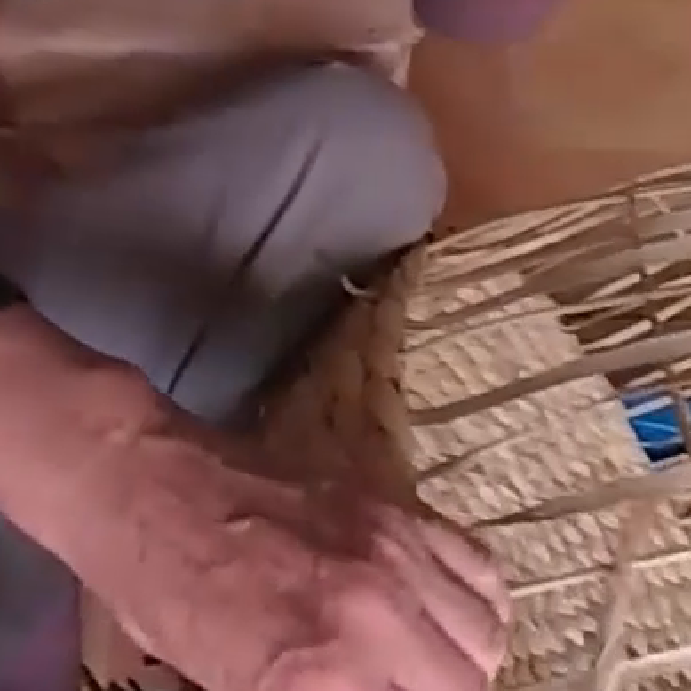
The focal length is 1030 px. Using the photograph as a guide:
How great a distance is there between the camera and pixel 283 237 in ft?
1.62

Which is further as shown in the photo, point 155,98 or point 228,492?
point 155,98

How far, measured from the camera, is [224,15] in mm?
587

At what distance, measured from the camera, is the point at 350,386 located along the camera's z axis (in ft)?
1.51

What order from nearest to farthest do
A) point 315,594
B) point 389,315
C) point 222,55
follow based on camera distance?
point 315,594 → point 389,315 → point 222,55

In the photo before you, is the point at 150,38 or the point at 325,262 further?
the point at 150,38

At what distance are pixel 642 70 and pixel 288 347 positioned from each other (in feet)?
2.55

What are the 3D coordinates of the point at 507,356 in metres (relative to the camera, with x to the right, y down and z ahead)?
(0.117, 0.006, 0.761)

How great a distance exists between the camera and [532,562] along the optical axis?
83.3cm

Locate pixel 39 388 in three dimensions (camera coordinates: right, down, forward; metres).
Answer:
(-0.100, 0.013, 0.340)

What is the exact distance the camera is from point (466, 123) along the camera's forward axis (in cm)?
118.5

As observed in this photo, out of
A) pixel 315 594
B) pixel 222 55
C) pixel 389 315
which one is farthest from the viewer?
pixel 222 55

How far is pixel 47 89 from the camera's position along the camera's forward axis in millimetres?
603

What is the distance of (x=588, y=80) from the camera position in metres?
1.14

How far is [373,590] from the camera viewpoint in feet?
1.04

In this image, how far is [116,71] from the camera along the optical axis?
1.911ft

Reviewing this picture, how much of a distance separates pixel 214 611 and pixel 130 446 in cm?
5.8

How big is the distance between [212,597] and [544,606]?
0.57 m

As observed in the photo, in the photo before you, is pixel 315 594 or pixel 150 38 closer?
pixel 315 594

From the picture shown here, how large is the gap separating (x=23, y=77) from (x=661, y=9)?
32.09 inches

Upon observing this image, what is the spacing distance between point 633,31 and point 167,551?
99.8 centimetres

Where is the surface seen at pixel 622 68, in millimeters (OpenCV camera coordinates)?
(311, -310, 1135)

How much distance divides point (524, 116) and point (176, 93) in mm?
649
